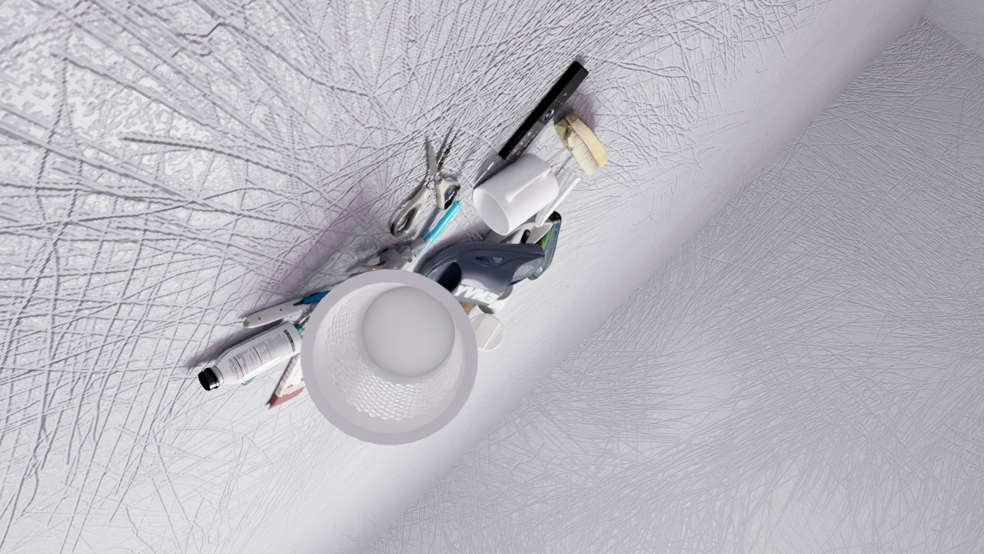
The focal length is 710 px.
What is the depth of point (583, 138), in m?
0.99
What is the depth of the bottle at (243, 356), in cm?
78.7
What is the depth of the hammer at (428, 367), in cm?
129.0
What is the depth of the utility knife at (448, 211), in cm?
88.7
